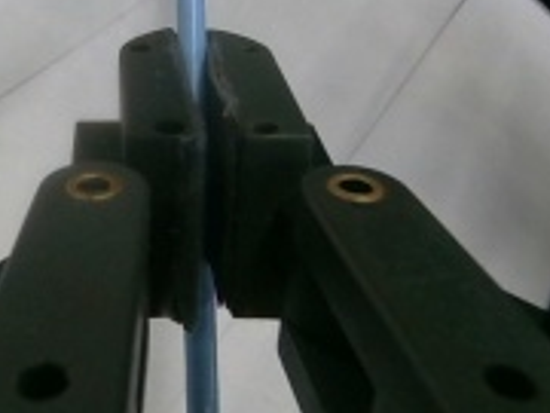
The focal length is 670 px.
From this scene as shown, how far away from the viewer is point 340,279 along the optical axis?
73 millimetres

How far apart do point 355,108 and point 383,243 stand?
20.0 cm

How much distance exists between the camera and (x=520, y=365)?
2.40 inches

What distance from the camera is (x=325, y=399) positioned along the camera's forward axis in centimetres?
8.2

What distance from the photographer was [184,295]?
95 mm

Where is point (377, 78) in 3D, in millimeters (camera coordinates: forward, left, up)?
(285, -41, 54)

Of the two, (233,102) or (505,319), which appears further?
(233,102)

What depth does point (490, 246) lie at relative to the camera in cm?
28.2

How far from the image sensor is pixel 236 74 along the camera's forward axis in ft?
0.341

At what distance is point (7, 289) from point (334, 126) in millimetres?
206

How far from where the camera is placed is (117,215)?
0.072 meters

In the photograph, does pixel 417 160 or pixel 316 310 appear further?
pixel 417 160

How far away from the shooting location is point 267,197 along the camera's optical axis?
0.090m

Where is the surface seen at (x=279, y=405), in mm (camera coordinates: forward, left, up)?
(193, 0, -55)

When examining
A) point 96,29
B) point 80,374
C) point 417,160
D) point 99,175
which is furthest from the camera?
point 417,160

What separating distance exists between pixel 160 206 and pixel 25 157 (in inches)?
3.94

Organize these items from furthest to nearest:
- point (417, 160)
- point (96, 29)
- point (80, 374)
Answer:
1. point (417, 160)
2. point (96, 29)
3. point (80, 374)

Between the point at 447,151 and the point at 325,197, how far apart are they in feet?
0.730

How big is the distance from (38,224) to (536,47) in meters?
0.359

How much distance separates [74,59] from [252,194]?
5.10 inches

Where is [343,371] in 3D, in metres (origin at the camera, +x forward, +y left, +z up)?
(0.082, -0.007, -0.019)

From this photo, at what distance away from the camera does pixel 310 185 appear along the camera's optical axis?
0.082m
